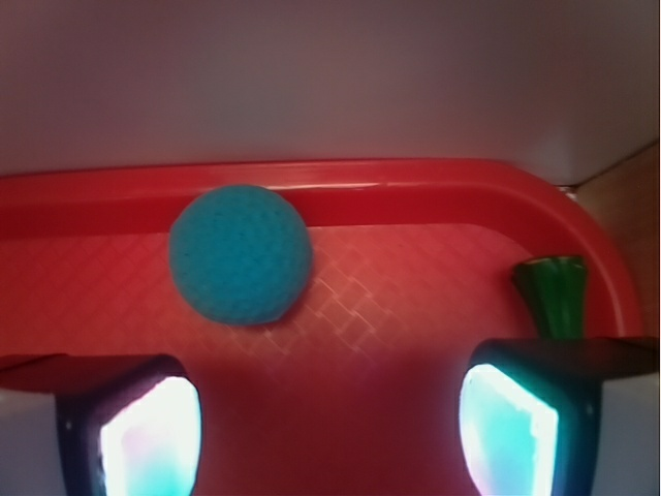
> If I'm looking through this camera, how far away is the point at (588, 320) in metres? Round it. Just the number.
0.11
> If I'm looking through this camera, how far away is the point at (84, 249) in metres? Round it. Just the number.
0.12
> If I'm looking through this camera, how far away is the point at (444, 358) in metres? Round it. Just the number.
0.12
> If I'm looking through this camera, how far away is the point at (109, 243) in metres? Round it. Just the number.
0.12
